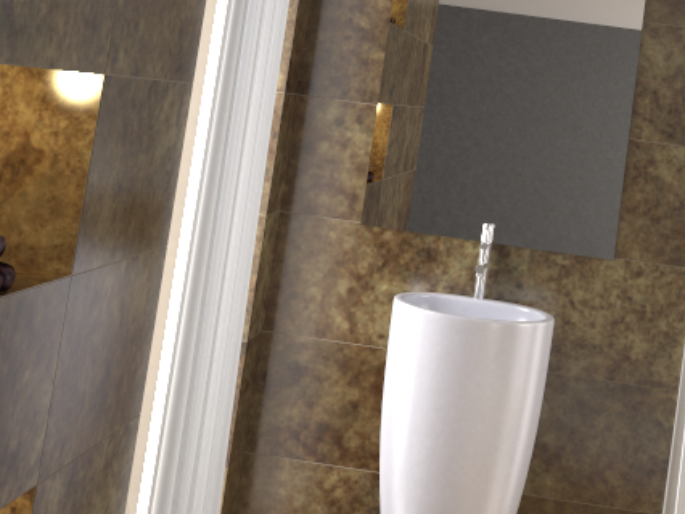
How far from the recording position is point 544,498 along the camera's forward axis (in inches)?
169

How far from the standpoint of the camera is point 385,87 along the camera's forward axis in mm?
4245

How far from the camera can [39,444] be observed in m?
2.59

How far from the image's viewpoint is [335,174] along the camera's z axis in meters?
4.30

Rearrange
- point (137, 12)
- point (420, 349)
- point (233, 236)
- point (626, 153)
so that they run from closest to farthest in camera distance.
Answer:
point (137, 12) → point (233, 236) → point (420, 349) → point (626, 153)

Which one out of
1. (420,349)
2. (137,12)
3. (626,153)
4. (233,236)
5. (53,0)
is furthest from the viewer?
(626,153)

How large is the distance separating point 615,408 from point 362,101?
3.87 feet

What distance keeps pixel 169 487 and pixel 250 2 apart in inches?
43.6

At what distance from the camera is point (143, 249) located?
9.81 feet

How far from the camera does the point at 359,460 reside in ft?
14.3

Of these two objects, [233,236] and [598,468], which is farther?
[598,468]

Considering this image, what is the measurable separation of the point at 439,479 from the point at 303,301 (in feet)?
2.44

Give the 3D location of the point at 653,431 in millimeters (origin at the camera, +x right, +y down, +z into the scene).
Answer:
(918, 508, 4224)

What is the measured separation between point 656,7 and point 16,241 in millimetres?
2255

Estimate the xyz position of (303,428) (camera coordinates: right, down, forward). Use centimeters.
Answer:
(-11, 49, 439)

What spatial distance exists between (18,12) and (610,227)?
8.04ft

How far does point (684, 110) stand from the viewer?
4.12 meters

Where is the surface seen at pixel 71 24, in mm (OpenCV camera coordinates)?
(-447, -382, 2327)

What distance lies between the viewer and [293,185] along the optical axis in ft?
14.2

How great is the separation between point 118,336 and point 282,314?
4.80 ft

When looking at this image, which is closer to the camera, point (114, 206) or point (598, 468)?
point (114, 206)

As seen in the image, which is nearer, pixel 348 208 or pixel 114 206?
pixel 114 206

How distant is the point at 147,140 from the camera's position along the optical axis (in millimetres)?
2864
